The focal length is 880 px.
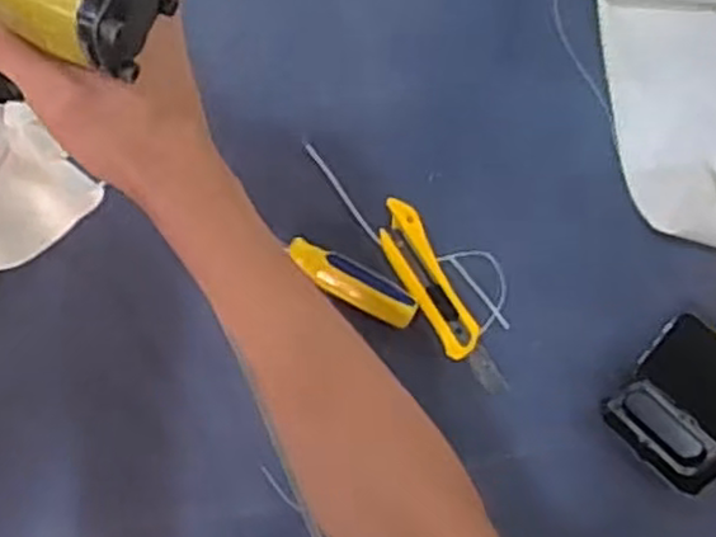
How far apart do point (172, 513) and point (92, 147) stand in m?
0.409

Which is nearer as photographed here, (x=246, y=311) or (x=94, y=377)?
(x=246, y=311)

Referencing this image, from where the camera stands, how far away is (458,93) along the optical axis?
0.743 meters

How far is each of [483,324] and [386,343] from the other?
0.082 metres

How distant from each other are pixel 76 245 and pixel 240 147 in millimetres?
150

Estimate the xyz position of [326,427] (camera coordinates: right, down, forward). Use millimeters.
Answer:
(-15, 74, 402)

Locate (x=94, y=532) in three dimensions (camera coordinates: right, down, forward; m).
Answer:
(-0.211, 0.212, 0.679)

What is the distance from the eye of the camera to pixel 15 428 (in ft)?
2.216

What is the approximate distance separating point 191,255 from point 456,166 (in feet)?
1.253

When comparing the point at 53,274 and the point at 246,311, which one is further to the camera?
the point at 53,274

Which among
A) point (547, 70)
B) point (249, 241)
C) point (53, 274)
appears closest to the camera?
point (249, 241)

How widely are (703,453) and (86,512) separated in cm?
50.2

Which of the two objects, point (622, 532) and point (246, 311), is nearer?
point (246, 311)

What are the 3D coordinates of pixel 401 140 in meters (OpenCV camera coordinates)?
(0.035, -0.103, 0.737)

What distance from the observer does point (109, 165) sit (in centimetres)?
37.1

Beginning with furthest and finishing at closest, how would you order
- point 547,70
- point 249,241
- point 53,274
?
point 547,70 → point 53,274 → point 249,241

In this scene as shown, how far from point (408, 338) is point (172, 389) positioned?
0.195 m

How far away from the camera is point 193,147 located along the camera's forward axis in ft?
1.260

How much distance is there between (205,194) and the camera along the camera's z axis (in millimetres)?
388

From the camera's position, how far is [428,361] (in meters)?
0.721

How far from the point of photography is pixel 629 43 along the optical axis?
0.774m

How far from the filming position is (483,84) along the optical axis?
74.7cm

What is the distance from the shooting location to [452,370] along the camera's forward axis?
0.719 meters
